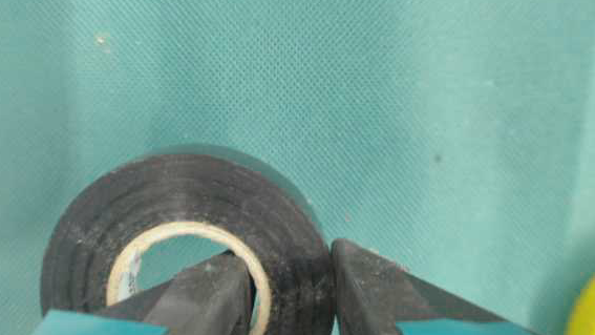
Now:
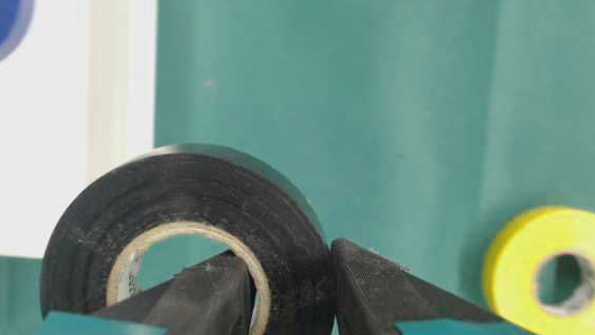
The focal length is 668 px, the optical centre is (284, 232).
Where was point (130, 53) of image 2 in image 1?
out of view
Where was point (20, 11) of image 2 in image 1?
out of view
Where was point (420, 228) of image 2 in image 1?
[467, 269]
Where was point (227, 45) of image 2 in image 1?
out of view
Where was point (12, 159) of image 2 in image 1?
out of view
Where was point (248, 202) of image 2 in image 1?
moved
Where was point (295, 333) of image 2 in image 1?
moved
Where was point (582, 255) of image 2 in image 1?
out of view
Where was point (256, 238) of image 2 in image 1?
moved
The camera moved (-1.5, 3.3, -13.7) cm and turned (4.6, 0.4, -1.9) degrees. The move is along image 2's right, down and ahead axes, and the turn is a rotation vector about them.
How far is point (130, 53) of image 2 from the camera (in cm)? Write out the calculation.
In image 1: out of view, so can't triangulate
Depth ≈ 29.7 cm
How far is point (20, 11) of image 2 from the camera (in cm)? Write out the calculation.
In image 1: out of view, so can't triangulate
Depth ≈ 31.0 cm
